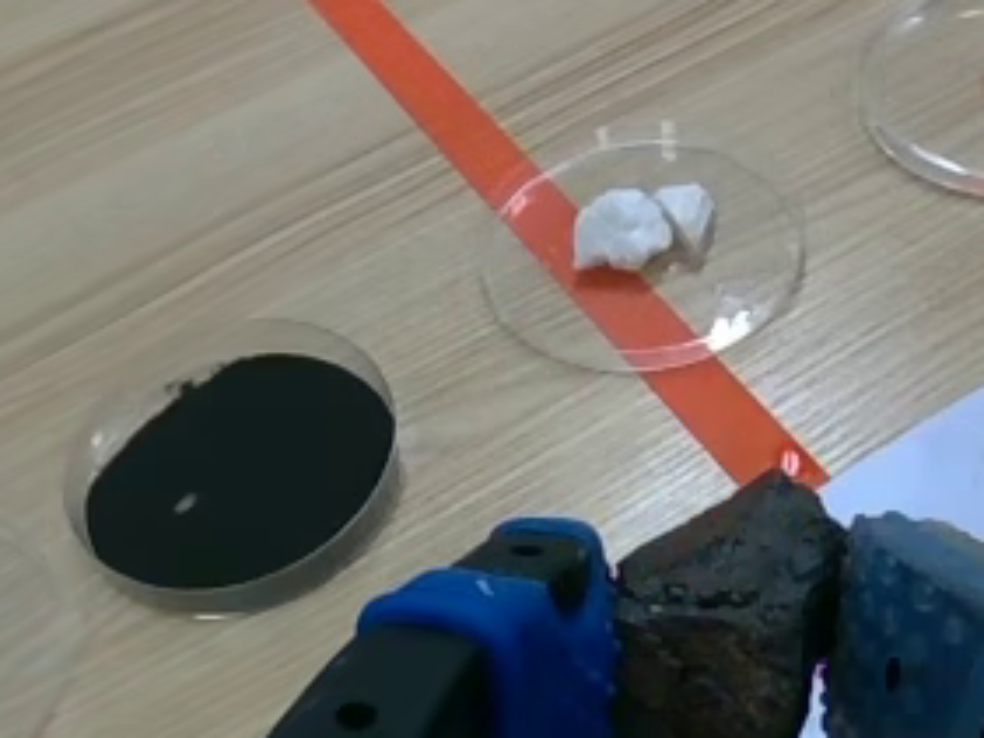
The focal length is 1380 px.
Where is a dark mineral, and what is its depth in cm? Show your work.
Position in the image: (726, 613)
Edge pixels: (621, 651), (820, 660)
Apparent span = √((820 − 621)² + (660 − 651)²) = 199 px
Physical span ≈ 2.1 cm
Depth = focal length × physical span / apparent span = 1380 × 2.1 / 199 = 14.6 cm
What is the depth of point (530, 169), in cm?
41.6
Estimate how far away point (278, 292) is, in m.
0.40
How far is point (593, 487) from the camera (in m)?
0.35
